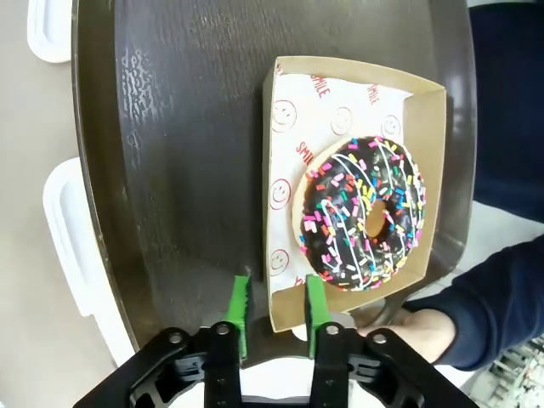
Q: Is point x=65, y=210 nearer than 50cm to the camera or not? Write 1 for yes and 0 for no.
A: 1
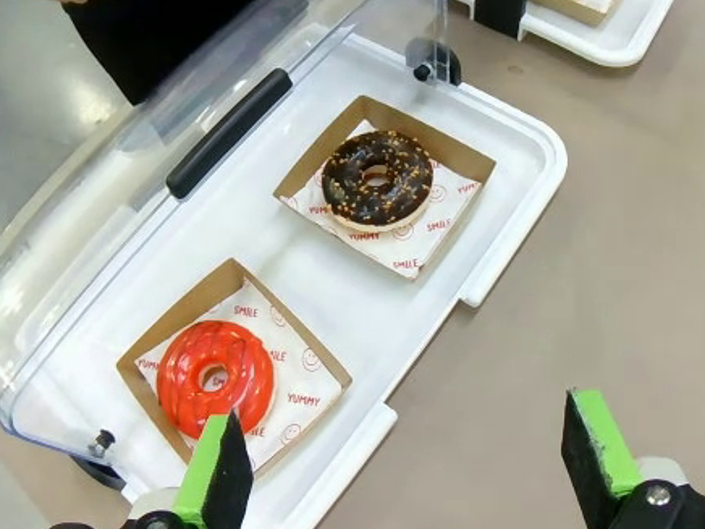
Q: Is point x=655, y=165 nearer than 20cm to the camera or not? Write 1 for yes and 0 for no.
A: 0
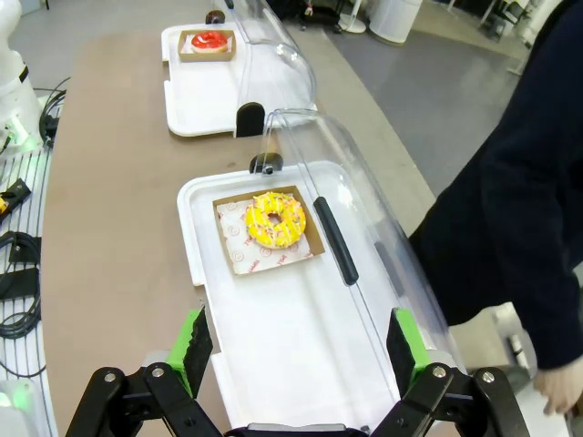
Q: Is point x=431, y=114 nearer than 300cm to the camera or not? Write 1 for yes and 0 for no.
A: 1
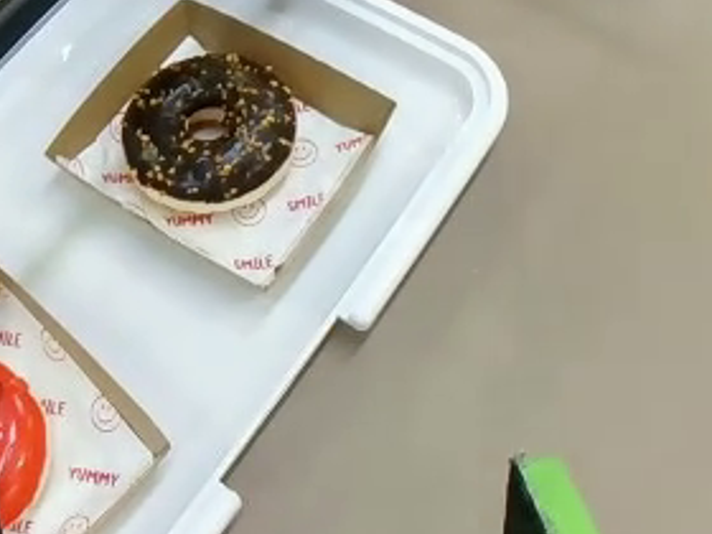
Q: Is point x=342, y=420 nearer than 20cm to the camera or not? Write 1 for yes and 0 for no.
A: 0
